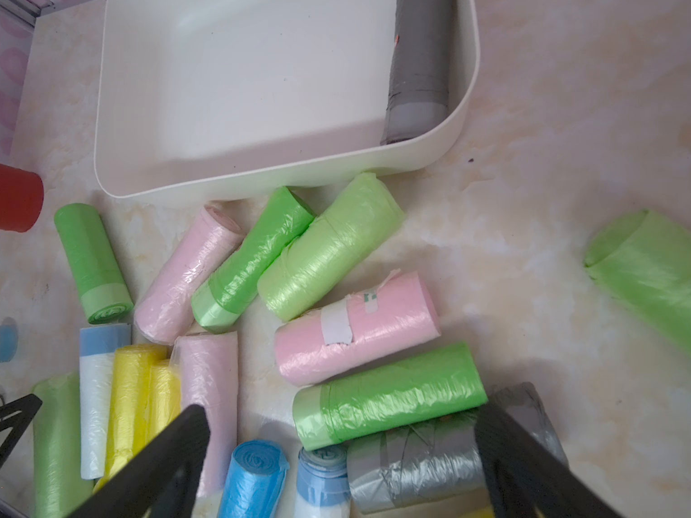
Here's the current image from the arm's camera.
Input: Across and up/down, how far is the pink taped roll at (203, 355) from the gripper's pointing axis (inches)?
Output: The alignment correction needed for the pink taped roll at (203, 355) in the gripper's own frame is 4.8 inches to the left and 4.6 inches down.
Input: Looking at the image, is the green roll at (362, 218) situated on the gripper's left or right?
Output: Right for the green roll at (362, 218).
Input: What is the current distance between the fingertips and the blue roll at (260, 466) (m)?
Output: Something like 0.223 meters.
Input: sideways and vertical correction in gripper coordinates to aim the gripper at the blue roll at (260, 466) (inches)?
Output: To line the gripper up with the blue roll at (260, 466) in its own frame, it should move 2.7 inches to the left and 7.5 inches down.
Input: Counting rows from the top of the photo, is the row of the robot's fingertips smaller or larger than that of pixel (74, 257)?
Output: The row number is larger for the robot's fingertips.
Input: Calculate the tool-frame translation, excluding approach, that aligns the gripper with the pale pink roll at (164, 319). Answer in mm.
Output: Aligning the claw with the pale pink roll at (164, 319) in the gripper's frame takes 172 millimeters to the left and 106 millimeters down.
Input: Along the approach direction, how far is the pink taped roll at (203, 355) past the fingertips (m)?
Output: It's 0.144 meters.
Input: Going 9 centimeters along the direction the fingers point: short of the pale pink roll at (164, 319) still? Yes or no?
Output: yes
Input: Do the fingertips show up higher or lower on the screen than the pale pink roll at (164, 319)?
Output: The fingertips are lower in the frame.
